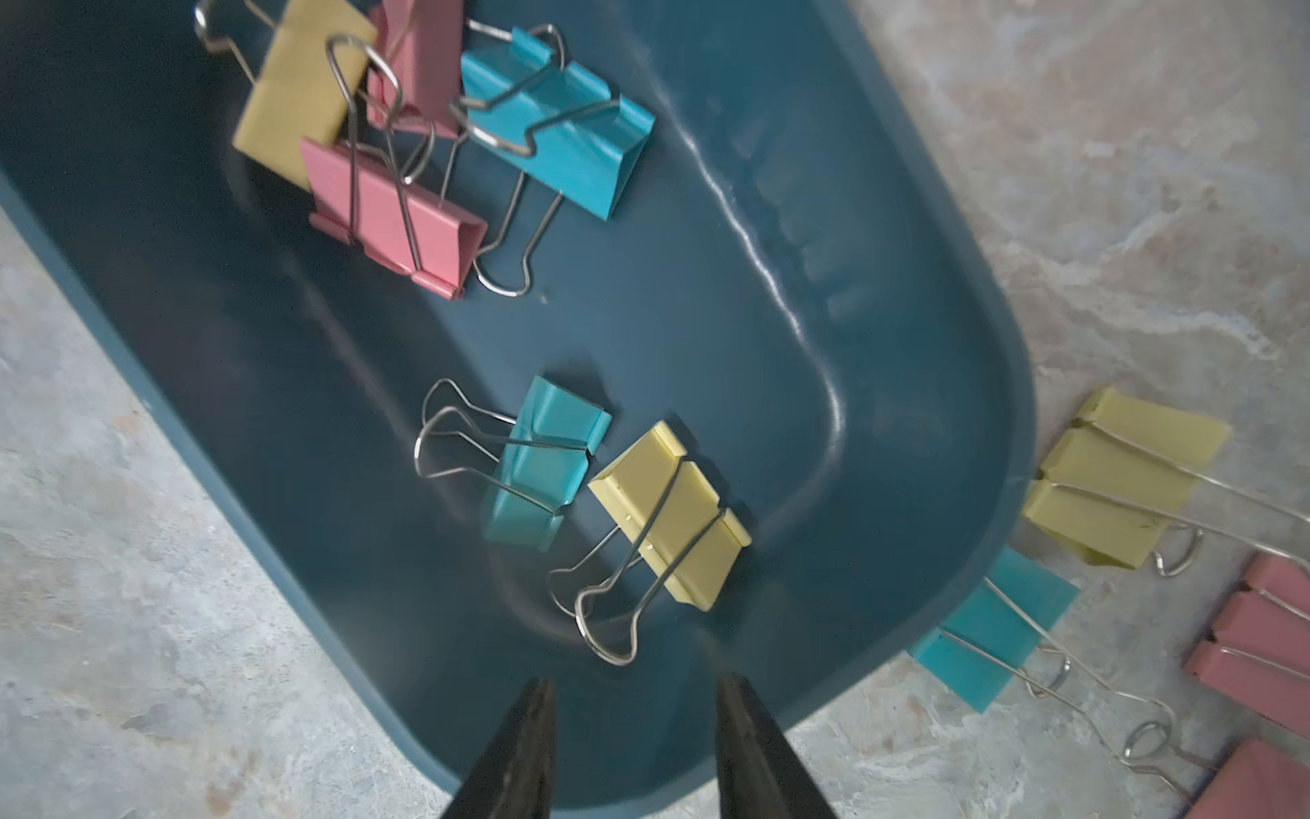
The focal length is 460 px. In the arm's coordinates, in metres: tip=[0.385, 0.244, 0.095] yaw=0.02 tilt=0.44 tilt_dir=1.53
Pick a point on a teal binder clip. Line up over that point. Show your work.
Teal binder clip: pixel (984, 621)
Spot straight below the gripper: (632, 575)
Offset right in the picture ~ 0.124 m
Offset up in the picture ~ -0.010 m
Picture right, in the arm's axes = (cos(yaw), sin(yaw)) = (cos(0.02), sin(0.02)) = (1.000, 0.020)
Picture up, in the arm's axes = (-sin(yaw), cos(yaw)) = (-0.020, 1.000)
Move = offset right * picture right + offset up * picture up = 0.124 * (1.000, 0.020) + (-0.010) * (-0.020, 1.000) = (0.124, -0.008) m
Goal = tip + move = (0.385, 0.244) + (0.124, -0.008) = (0.509, 0.236) m
Distance to move = sqrt(0.124**2 + (-0.008)**2) = 0.124 m
Lined up before moving (within 0.02 m)? 0.124 >= 0.02, so no
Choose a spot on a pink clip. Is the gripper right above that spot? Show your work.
Pink clip: pixel (447, 228)
Spot straight below the gripper: (632, 575)
Offset right in the picture ~ -0.058 m
Offset up in the picture ~ 0.107 m
Picture right, in the arm's axes = (cos(yaw), sin(yaw)) = (cos(0.02), sin(0.02)) = (1.000, 0.020)
Picture up, in the arm's axes = (-sin(yaw), cos(yaw)) = (-0.020, 1.000)
Move = offset right * picture right + offset up * picture up = -0.058 * (1.000, 0.020) + 0.107 * (-0.020, 1.000) = (-0.060, 0.106) m
Goal = tip + move = (0.385, 0.244) + (-0.060, 0.106) = (0.325, 0.350) m
Distance to move = sqrt((-0.060)**2 + 0.106**2) = 0.122 m
Lined up (within 0.02 m)? 0.122 >= 0.02, so no
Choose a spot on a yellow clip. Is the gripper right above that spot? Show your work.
Yellow clip: pixel (1107, 533)
Spot straight below the gripper: (632, 575)
Offset right in the picture ~ 0.155 m
Offset up in the picture ~ 0.021 m
Picture right, in the arm's axes = (cos(yaw), sin(yaw)) = (cos(0.02), sin(0.02)) = (1.000, 0.020)
Picture up, in the arm's axes = (-sin(yaw), cos(yaw)) = (-0.020, 1.000)
Move = offset right * picture right + offset up * picture up = 0.155 * (1.000, 0.020) + 0.021 * (-0.020, 1.000) = (0.155, 0.024) m
Goal = tip + move = (0.385, 0.244) + (0.155, 0.024) = (0.540, 0.268) m
Distance to move = sqrt(0.155**2 + 0.024**2) = 0.157 m
Lined up (within 0.02 m)? 0.157 >= 0.02, so no
